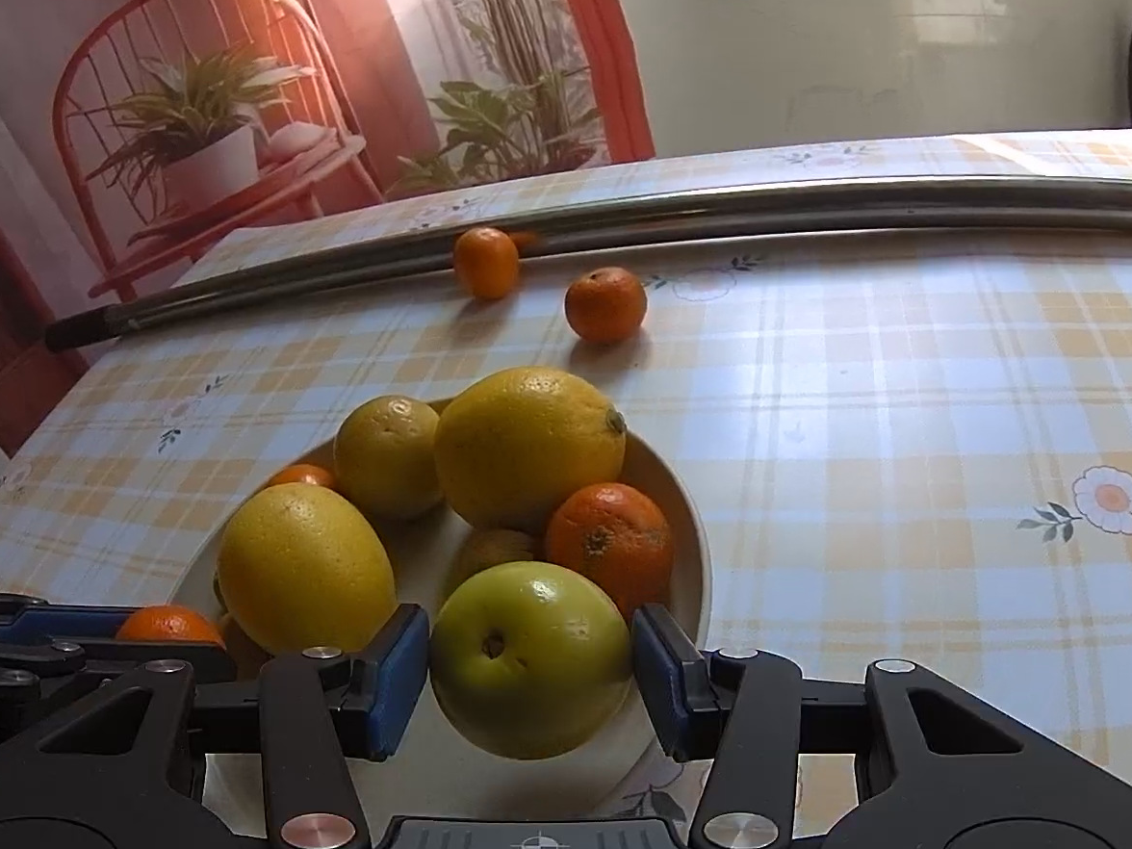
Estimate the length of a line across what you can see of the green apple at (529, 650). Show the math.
Physical size ≈ 4.0 cm
Endpoints: (529, 562), (529, 758)
Apparent size = 758 − 562 = 196 px
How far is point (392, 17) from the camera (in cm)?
90.7
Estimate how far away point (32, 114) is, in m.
0.726
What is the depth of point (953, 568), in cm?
19.2
